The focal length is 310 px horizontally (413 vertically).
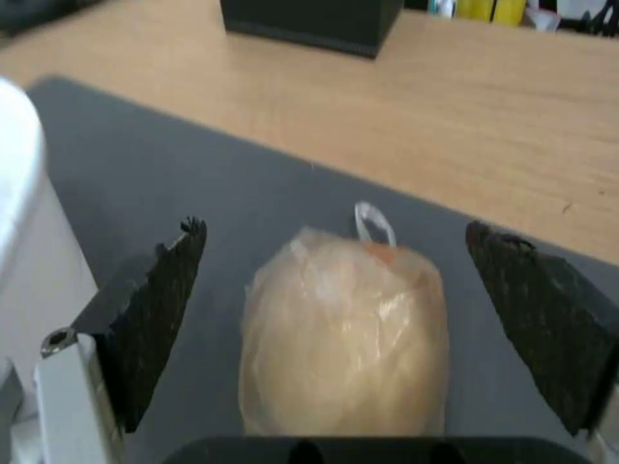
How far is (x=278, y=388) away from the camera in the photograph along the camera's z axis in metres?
0.11

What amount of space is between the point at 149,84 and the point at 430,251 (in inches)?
12.37

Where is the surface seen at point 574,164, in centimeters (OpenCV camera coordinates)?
(19.2, -3.8, 22.6)

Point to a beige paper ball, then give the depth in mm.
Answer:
(345, 335), 101 mm

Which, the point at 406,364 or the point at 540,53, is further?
the point at 540,53

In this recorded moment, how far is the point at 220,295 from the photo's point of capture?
18.7cm

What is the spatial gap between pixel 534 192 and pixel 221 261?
8.42 inches

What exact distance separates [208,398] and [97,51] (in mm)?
397

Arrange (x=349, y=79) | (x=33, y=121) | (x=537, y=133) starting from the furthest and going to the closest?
(x=349, y=79), (x=537, y=133), (x=33, y=121)

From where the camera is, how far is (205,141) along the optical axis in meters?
0.27

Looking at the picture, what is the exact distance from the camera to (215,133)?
0.28 meters

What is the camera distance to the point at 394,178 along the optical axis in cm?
23.0

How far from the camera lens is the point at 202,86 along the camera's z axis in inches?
12.81

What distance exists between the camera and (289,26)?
361 mm

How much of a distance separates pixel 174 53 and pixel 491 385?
1.306ft

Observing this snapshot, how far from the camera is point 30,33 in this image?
44.1 cm

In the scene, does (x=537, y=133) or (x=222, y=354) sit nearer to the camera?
(x=222, y=354)

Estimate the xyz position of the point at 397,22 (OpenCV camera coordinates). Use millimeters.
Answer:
(104, -190, 377)
